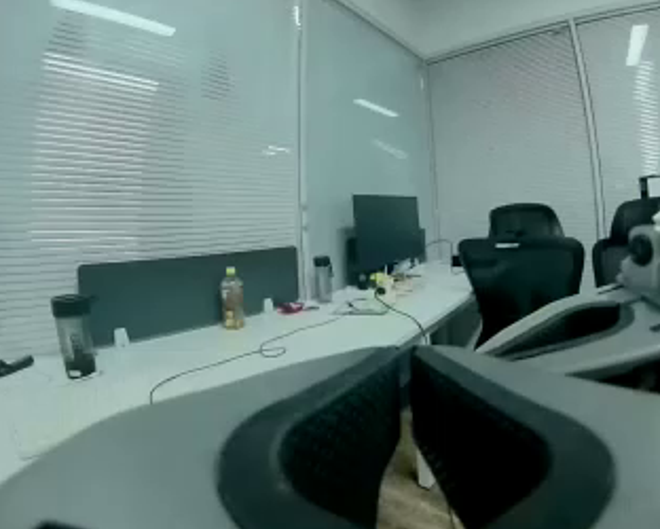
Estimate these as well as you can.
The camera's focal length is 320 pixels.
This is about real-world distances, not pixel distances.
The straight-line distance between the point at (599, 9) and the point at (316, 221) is 228.0cm.
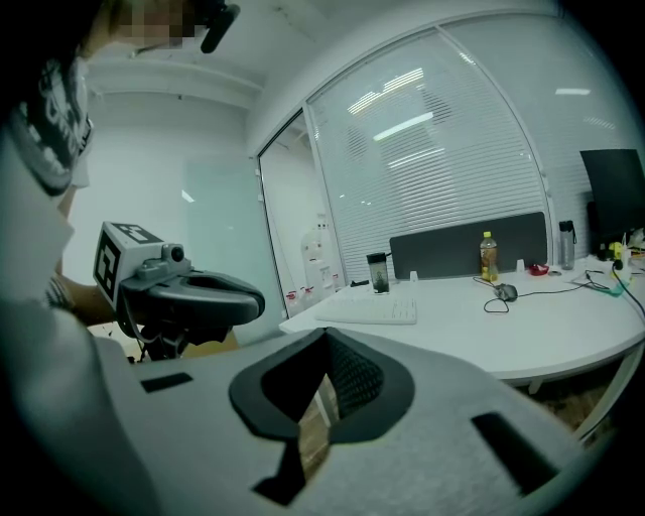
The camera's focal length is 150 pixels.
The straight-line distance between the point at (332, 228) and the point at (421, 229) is 59.1cm.
